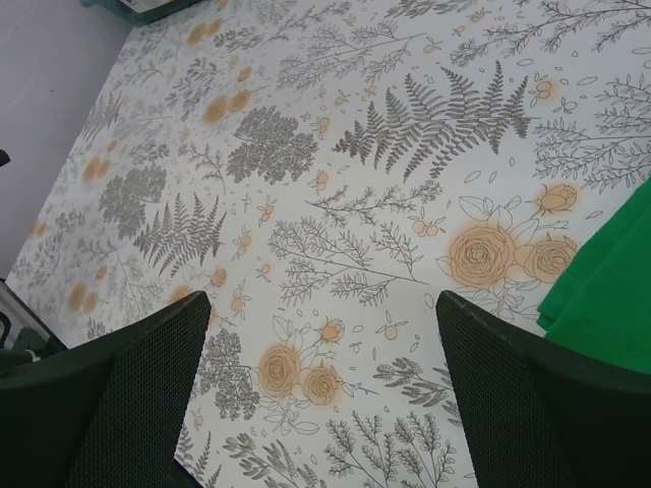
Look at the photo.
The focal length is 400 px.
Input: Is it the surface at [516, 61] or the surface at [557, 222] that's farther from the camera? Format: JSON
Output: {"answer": "surface at [516, 61]"}
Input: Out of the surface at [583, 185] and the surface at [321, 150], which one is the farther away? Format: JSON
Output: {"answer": "surface at [321, 150]"}
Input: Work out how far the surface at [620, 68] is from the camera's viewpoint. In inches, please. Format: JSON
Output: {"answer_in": 9.6}
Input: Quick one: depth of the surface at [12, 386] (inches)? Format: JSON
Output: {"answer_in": 2.4}
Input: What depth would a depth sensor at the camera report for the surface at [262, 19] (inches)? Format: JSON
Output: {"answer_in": 19.2}
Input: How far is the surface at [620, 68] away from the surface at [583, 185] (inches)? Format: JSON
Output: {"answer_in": 3.2}
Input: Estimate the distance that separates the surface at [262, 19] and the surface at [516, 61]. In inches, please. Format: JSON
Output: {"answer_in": 13.0}
